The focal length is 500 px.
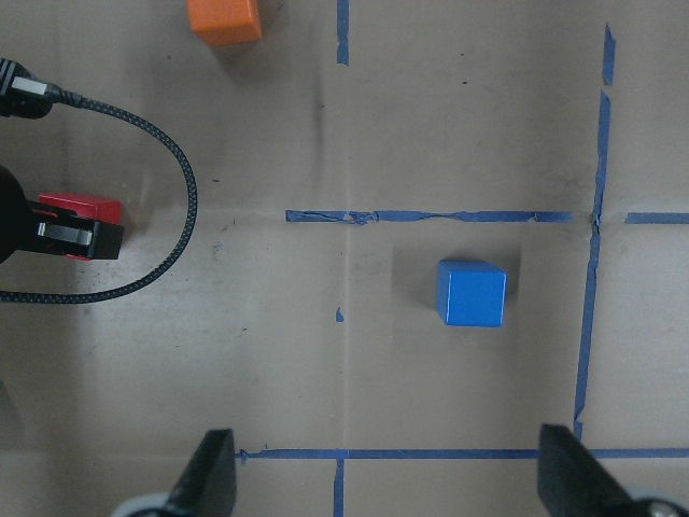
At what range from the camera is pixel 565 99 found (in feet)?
1.47

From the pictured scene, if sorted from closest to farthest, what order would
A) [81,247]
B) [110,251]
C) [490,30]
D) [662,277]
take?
[81,247] < [110,251] < [490,30] < [662,277]

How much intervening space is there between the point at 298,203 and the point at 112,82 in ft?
0.64

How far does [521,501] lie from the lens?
20.16 inches

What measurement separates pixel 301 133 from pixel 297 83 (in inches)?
1.69

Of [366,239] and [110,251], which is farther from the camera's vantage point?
[366,239]

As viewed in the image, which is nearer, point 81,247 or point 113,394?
point 81,247

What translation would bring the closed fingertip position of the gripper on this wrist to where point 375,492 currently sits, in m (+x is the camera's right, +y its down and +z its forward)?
(0.017, 0.181, 0.350)

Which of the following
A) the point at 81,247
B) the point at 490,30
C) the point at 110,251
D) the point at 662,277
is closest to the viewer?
the point at 81,247

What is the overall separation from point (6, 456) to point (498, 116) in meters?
0.58

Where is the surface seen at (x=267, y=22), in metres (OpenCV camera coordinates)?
(-0.069, -0.205, 0.435)

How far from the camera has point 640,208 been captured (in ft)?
1.52

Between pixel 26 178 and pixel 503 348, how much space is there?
474 mm

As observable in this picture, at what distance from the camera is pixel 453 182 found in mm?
458

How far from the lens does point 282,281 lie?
1.553 feet

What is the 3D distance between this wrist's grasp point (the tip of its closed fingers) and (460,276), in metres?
0.28

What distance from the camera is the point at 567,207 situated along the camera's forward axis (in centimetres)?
46.2

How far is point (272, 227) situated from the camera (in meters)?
0.47

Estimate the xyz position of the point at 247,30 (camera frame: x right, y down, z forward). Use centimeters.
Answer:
(-8.1, -18.5, 40.7)

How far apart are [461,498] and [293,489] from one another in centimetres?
17.2

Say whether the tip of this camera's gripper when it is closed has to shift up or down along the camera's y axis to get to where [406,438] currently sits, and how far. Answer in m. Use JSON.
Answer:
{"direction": "down", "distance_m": 0.122}

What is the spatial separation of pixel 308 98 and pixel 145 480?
41.0cm

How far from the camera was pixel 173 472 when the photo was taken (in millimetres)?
506

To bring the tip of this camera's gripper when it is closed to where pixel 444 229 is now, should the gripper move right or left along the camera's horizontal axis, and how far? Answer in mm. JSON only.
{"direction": "right", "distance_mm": 79}

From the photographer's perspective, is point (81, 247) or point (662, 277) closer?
point (81, 247)

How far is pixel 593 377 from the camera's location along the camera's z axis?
49.0 cm

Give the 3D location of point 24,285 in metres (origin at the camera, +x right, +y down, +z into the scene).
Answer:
(-0.306, 0.026, 0.473)
